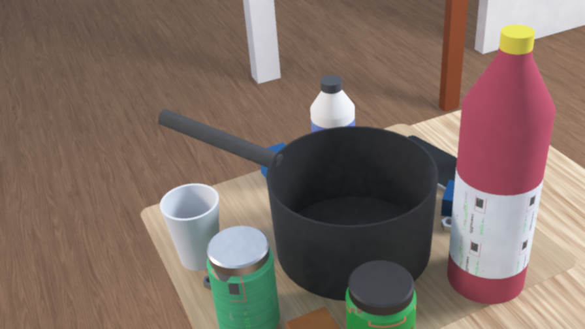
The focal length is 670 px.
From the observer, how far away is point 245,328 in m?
0.719

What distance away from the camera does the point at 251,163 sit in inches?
81.81

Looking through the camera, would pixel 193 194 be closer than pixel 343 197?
Yes

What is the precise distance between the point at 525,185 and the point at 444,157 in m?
0.319

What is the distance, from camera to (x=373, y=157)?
886mm

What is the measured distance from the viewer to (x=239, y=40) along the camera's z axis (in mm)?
2824

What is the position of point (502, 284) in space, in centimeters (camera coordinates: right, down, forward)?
(23.1, 13.2, 74.1)

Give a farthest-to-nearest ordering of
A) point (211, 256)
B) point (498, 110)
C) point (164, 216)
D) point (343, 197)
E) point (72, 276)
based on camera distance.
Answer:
point (72, 276)
point (343, 197)
point (164, 216)
point (211, 256)
point (498, 110)

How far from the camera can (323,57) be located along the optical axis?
263.6cm

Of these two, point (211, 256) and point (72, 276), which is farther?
point (72, 276)

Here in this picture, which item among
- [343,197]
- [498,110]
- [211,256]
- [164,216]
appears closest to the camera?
[498,110]

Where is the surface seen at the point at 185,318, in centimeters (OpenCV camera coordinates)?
(-25.0, 36.1, 157.6)

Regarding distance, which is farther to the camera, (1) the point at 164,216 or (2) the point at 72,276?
(2) the point at 72,276

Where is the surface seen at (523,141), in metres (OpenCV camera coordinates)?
(0.217, -0.022, 0.633)

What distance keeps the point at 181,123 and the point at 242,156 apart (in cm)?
9.2

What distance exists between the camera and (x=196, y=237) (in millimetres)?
796

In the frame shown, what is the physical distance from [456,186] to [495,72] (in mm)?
141

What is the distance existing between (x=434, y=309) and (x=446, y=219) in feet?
0.489

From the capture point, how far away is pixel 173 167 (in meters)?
2.090

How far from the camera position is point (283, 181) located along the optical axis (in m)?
0.856

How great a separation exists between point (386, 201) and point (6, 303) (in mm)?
1151

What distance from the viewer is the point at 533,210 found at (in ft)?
2.283

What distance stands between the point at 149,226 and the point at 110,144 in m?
1.380
